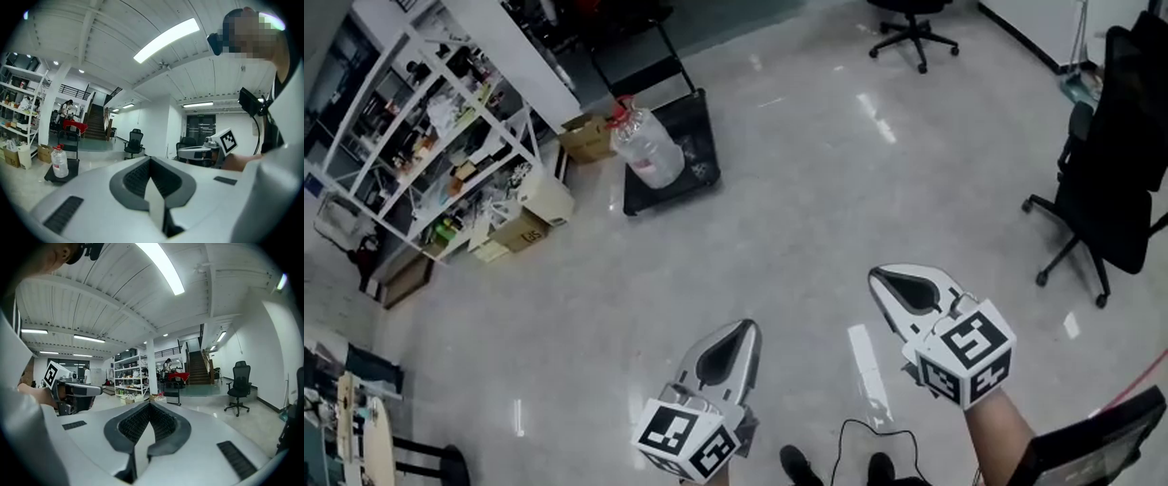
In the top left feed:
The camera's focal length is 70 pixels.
Q: How far is the spot at pixel x=131, y=84 from me, looking through this camera, in metres?
A: 2.61
Q: What depth would a depth sensor at the camera report for the spot at pixel x=121, y=76, in metres?
A: 2.21
Q: the depth at the spot at pixel x=132, y=85, in metres?
A: 2.64
Q: the depth at the spot at pixel x=97, y=91, in metres?
A: 7.28
Q: How far back from the lens is the spot at pixel x=148, y=129, in metres?
A: 3.37
